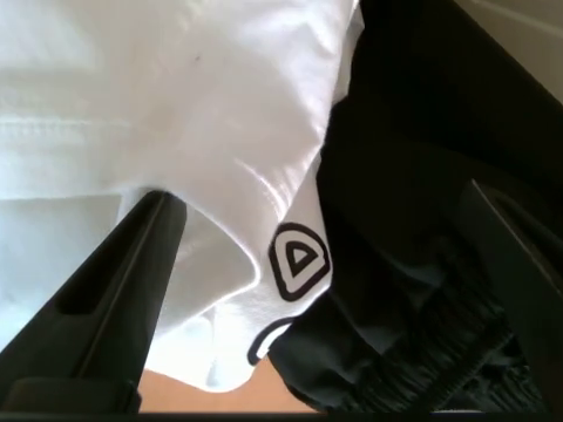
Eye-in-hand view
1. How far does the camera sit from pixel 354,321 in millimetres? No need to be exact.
213mm
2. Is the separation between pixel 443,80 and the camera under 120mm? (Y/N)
N
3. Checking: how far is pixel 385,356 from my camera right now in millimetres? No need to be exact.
213mm
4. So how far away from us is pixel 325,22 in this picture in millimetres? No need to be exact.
158mm
